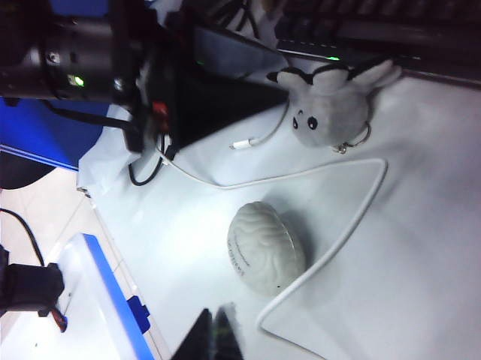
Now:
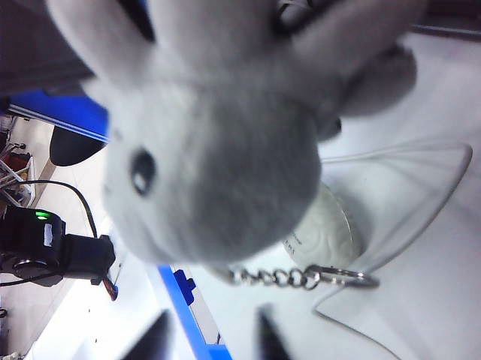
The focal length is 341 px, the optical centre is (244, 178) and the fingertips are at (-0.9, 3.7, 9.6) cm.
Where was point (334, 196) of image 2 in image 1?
[279, 219]
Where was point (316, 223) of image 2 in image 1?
[261, 245]
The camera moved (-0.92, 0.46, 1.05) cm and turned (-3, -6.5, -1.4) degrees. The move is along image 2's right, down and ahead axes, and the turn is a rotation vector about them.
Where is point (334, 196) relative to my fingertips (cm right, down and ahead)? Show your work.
Same point in image 1: (279, 219)
Lens distortion: small
Corrected for the turn = (279, 219) rotated by (3, 6.5, 1.4) degrees = (318, 203)
Parallax in x = 318 - 334 = -16 px
Pixels from centre = 318 - 244 = 74 px
Depth = (focal length * move right - pixels from centre * move ahead) / parallax = (341 * (-0.92) - 74 * 1.05) / (-16) = (-313.72 - 77.7) / (-16) = -391.42 / (-16) = 24.5 cm
Right of the camera = (x - centre x) * depth / focal length = (334 - 244) * 24.5 / 341 = 6.5 cm
Down from the camera = (y - centre y) * depth / focal length = (196 - 178) * 24.5 / 341 = 1.3 cm
From the fingertips = (right, down, depth) - fingertips = (6.5, 1.3, 24.5) - (-0.9, 3.7, 9.6) = (7.4, -2.4, 14.9) cm
Is that point where the fingertips would close? no
